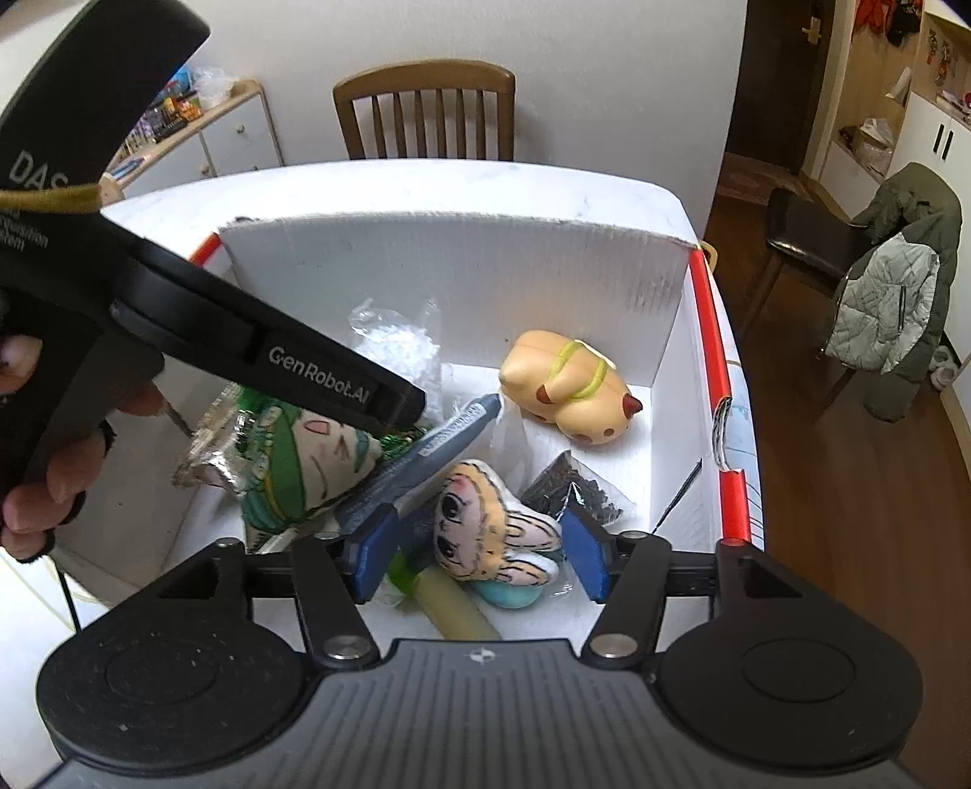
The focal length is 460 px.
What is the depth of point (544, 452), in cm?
25.2
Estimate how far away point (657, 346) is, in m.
0.24
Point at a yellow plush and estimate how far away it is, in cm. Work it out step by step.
Location: (551, 374)
Edges: (511, 350), (628, 422)
Span in the image = sqrt((628 - 511)**2 + (422 - 350)**2) = 137 px
True span ~ 7.3 cm
Distance = focal length * true span / span in the image = 460 * 7.3 / 137 = 24.5 cm
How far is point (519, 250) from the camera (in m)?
0.22
